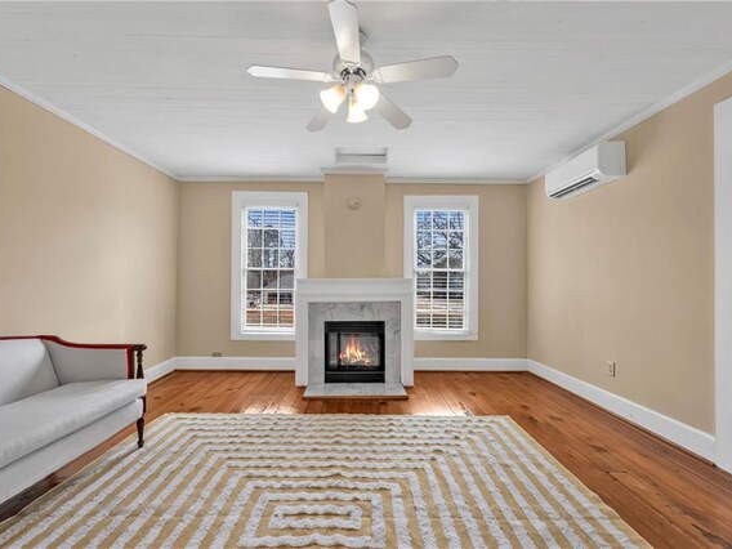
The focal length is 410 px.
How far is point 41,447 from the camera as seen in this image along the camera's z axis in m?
1.99

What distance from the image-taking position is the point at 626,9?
2011 millimetres

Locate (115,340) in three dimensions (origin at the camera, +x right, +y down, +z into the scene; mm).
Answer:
(-2433, 644, 3984)

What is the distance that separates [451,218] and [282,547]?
441 cm

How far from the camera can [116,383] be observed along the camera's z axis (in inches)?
103

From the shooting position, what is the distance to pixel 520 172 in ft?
16.5

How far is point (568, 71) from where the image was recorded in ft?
8.57

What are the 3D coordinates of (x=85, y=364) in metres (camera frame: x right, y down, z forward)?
(-1.85, 0.59, 2.70)

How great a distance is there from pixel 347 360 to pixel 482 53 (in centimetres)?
336

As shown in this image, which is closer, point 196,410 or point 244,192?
point 196,410

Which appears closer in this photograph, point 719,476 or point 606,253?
point 719,476

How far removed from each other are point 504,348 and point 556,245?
150 cm

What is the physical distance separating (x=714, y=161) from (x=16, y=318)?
474 cm

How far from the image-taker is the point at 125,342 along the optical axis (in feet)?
13.6

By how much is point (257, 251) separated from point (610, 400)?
13.8 feet

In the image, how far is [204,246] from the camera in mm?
5308

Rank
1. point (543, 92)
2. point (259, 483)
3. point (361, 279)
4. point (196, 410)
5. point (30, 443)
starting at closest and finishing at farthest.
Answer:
point (30, 443)
point (259, 483)
point (543, 92)
point (196, 410)
point (361, 279)

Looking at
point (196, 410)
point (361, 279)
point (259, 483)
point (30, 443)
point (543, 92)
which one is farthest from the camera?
point (361, 279)

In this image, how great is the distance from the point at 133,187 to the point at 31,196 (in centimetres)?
141

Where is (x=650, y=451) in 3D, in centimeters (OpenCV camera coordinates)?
(193, 120, 282)

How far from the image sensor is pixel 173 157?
177 inches

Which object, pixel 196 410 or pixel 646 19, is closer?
pixel 646 19

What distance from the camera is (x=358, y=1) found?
1934mm
